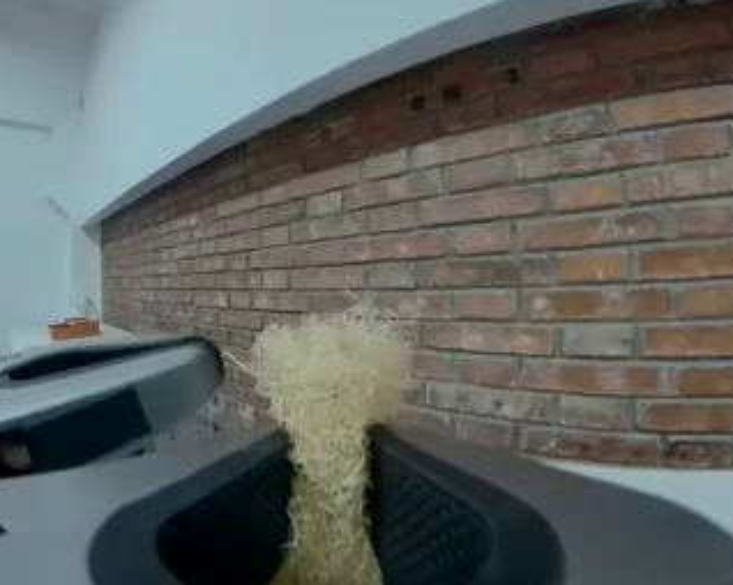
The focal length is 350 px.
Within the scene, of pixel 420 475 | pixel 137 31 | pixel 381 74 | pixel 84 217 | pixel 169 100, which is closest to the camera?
pixel 420 475

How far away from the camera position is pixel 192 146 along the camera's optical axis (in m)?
0.927

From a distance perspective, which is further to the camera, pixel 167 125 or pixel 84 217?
pixel 84 217

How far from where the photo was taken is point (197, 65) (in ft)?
2.993

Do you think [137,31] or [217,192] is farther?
[137,31]

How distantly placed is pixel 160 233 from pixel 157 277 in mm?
203

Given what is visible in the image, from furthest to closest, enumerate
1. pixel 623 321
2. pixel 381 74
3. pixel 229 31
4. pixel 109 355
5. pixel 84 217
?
pixel 84 217
pixel 229 31
pixel 381 74
pixel 623 321
pixel 109 355

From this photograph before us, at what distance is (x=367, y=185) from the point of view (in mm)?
747

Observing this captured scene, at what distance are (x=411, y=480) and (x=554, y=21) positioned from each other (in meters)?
0.701

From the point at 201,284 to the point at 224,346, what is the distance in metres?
0.257

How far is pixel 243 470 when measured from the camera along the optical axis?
74 millimetres

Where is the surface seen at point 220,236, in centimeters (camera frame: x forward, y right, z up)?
(110.4, -49.6, 18.7)

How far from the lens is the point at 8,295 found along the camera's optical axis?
157.5 cm

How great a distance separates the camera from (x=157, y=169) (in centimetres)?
108.5

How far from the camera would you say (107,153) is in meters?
1.466

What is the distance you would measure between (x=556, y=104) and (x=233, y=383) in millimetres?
1152

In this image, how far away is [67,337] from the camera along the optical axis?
1399mm

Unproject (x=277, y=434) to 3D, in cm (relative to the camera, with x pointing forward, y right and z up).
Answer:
(9.4, -2.4, -4.0)

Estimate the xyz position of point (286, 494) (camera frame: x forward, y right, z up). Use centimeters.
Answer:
(9.2, -2.2, -5.8)

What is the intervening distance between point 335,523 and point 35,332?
8.298 feet

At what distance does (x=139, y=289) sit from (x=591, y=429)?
187.2 centimetres

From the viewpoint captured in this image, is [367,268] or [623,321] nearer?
[623,321]

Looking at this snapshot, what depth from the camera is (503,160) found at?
22.77 inches
